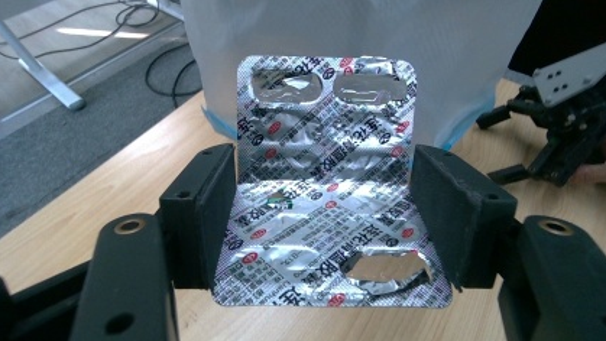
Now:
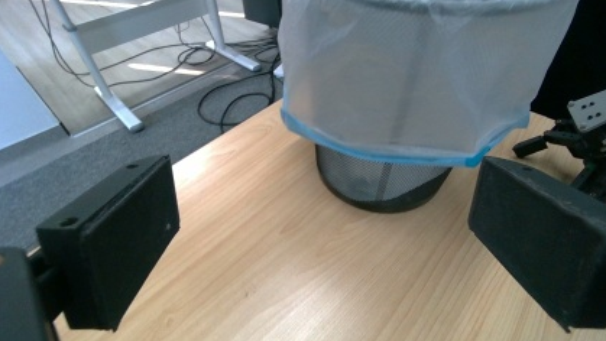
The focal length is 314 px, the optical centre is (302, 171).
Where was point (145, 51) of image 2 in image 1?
[76, 12]
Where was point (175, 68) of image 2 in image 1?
[114, 31]
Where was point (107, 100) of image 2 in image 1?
[37, 74]
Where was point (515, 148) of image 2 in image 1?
[479, 119]
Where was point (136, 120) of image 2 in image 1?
[75, 97]
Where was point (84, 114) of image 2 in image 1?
[11, 92]
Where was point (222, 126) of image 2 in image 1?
[174, 97]
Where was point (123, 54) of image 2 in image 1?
[49, 16]
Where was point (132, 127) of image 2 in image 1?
[71, 105]
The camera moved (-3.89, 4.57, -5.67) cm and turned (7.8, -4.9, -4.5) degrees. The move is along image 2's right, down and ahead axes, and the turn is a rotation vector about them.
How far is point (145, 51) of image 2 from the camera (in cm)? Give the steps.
In image 1: (76, 12)
Lens distortion: small
With the camera's turn undone = (76, 12) rotated by (-7.8, 4.9, 4.5) degrees = (136, 55)
Disparity in x = 136 - 145 = -9 px, too small to triangulate
Estimated depth: about 212.7 cm
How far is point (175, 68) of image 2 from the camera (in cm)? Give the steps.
In image 1: (114, 31)
Lens distortion: small
With the camera's turn undone = (114, 31) rotated by (-7.8, 4.9, 4.5) degrees = (166, 73)
Disparity in x = 166 - 175 = -9 px, too small to triangulate
Estimated depth: about 195.4 cm
